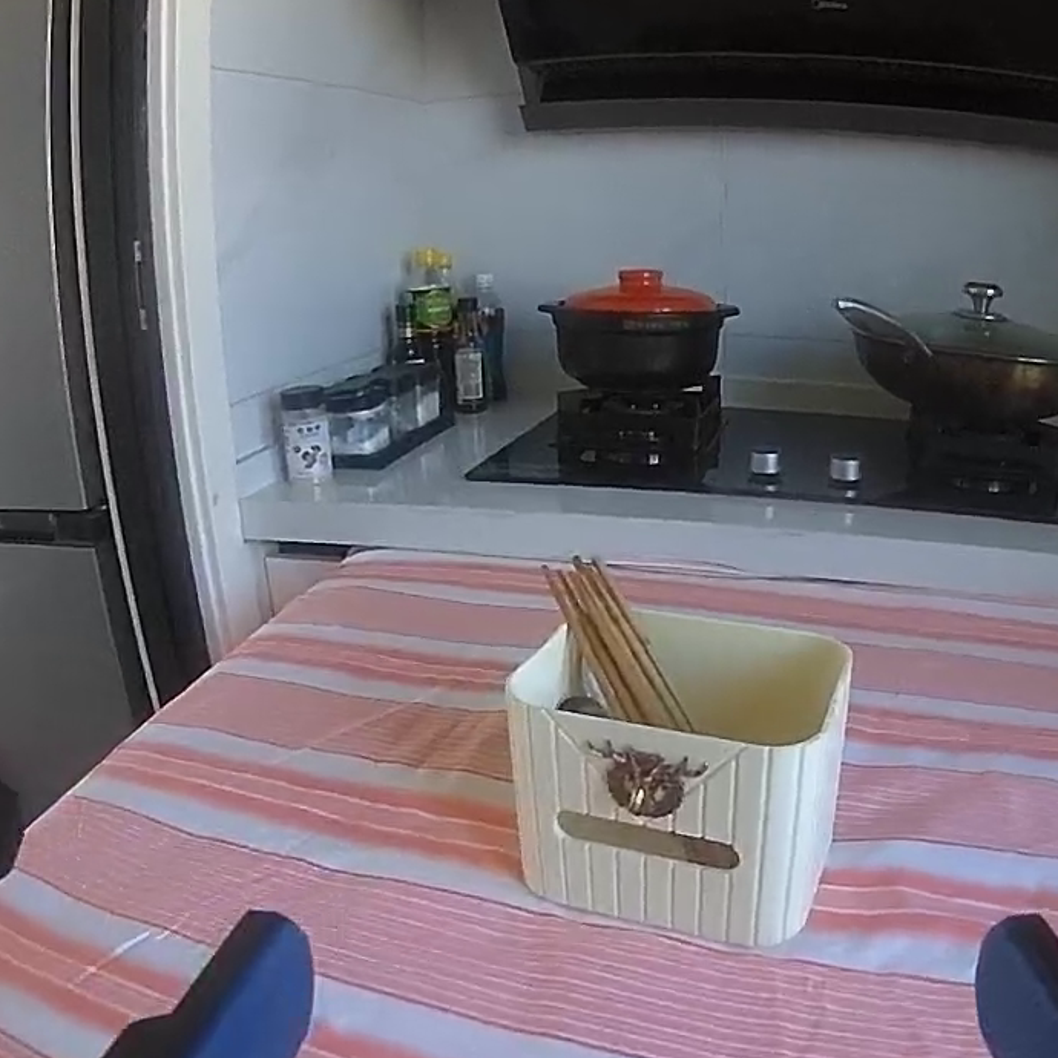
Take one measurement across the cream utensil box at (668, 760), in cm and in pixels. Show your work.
True span ≈ 17.6 cm
Edges: (645, 922), (689, 617)
Span in the image = √((689 - 645)² + (922 - 617)²) = 308 px
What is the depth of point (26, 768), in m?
1.230
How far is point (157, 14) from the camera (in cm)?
70.1
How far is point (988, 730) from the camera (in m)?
0.658
